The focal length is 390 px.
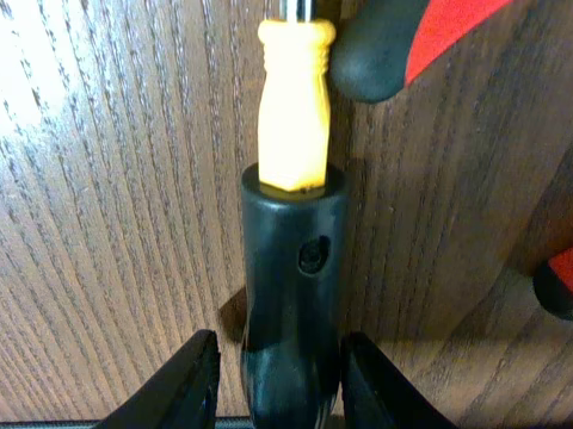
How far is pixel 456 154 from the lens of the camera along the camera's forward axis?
72 mm

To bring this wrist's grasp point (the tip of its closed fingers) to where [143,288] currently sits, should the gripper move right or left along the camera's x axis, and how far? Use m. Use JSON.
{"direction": "left", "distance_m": 0.032}

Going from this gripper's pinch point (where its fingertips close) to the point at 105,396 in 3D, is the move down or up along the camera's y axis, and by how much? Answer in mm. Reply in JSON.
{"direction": "down", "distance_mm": 22}

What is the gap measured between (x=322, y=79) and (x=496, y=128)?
0.034m

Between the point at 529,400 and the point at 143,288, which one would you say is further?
the point at 529,400

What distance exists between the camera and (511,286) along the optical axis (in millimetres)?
92

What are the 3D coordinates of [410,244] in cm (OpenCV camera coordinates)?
(2.7, 0.7, 8.4)

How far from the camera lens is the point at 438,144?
7.1 centimetres

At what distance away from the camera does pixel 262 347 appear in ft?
0.253

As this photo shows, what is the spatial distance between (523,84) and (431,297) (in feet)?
0.168

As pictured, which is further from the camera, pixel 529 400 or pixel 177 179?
pixel 529 400

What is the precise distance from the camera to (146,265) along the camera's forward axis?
8.7 centimetres

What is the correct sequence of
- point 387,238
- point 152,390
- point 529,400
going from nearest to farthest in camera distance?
point 152,390 < point 387,238 < point 529,400

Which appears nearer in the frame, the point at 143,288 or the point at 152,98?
the point at 152,98

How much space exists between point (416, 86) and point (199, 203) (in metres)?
0.045

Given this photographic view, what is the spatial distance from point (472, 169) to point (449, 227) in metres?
0.014

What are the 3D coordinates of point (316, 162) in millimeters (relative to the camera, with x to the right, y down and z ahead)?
(5, -8, 62)

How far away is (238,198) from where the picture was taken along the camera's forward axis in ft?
0.253

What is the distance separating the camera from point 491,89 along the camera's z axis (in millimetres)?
65

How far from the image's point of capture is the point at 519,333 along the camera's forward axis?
10.1cm

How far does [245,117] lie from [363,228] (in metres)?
0.034

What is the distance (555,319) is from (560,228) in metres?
0.031

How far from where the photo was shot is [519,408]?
0.402 ft

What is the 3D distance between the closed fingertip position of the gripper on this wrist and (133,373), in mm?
47

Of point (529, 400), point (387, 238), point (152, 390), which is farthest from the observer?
point (529, 400)

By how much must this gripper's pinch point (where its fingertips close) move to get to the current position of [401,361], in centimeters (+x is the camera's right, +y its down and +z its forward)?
(3.4, 0.7, 1.3)

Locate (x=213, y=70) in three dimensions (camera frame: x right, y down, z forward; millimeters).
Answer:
(-12, -23, 63)
